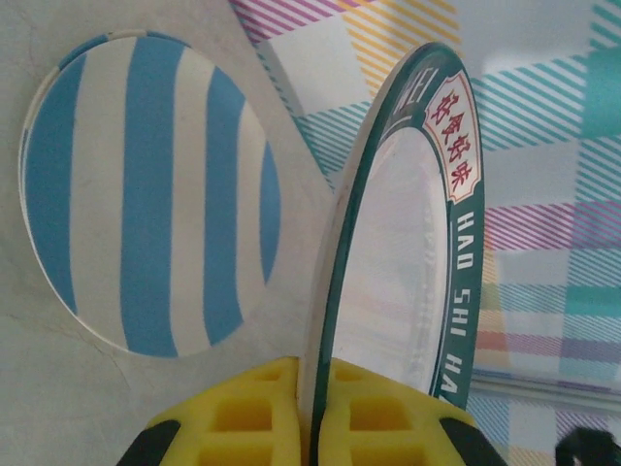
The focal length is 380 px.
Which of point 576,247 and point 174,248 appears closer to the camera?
point 174,248

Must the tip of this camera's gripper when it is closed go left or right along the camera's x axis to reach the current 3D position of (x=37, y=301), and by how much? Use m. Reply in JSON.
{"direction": "left", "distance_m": 0.132}

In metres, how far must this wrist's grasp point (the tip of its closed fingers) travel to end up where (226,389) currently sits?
0.026

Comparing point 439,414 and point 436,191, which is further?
point 436,191

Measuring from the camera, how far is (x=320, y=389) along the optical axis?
6.8 centimetres

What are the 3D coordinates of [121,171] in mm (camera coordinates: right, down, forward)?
(-104, -36, 215)

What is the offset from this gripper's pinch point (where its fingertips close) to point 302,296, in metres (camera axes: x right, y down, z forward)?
(-0.004, 0.030, 0.307)

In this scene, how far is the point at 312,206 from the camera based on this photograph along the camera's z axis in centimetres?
42.5

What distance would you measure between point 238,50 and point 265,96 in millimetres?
46

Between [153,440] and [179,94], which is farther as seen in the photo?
[179,94]

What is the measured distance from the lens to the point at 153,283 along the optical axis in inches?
9.09

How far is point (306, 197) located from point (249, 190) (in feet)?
0.362

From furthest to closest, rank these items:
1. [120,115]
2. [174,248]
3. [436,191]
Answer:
[174,248], [120,115], [436,191]

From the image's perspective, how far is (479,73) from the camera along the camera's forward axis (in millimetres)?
326

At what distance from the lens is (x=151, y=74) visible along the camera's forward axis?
0.761ft

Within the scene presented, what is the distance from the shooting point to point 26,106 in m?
0.182

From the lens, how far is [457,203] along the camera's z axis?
206 mm

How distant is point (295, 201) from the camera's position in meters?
0.394

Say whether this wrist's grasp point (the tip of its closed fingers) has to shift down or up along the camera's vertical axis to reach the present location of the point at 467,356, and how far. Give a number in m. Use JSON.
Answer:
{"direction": "down", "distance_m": 0.036}

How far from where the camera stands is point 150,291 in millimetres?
229

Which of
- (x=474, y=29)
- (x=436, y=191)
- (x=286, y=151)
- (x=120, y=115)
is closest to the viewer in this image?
(x=436, y=191)

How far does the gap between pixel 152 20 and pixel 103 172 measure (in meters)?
0.114

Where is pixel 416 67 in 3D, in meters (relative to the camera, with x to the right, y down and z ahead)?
(0.031, -0.046, 0.104)

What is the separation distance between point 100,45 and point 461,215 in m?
0.215

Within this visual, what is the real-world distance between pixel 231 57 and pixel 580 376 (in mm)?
855

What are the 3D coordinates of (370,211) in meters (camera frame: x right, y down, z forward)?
(0.025, -0.009, 0.148)

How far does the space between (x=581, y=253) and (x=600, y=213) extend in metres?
0.078
